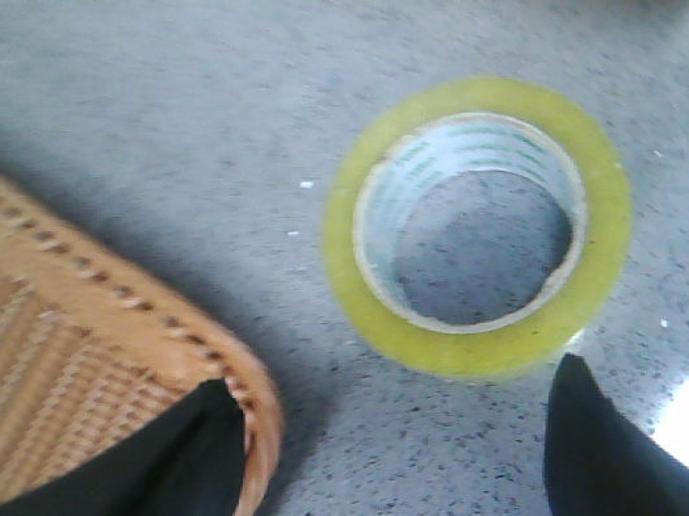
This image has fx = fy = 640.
- the tape width: 10.7 cm.
